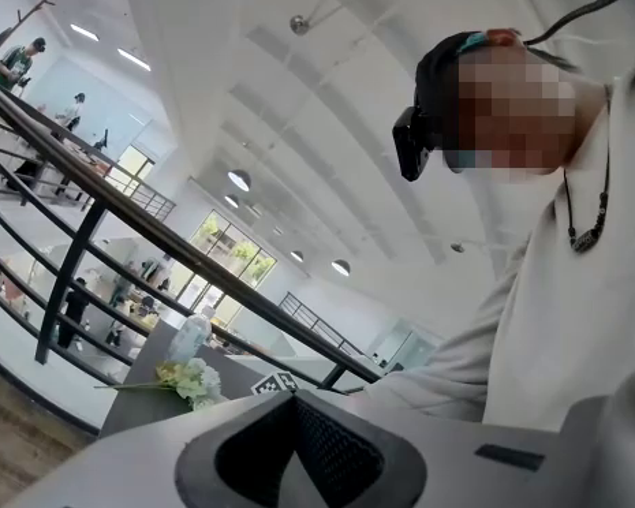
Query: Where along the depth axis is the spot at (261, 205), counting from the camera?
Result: The depth is 23.4ft.
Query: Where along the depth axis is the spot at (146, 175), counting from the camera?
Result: The depth is 12.6ft.
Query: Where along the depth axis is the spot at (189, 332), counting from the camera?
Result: The depth is 1.2ft.
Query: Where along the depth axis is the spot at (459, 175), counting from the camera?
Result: The depth is 8.2ft.
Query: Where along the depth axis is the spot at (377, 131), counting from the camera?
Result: The depth is 10.2ft.
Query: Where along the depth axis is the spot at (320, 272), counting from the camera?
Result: The depth is 26.2ft.
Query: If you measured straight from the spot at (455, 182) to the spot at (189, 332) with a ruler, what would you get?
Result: They're about 11.8ft apart.
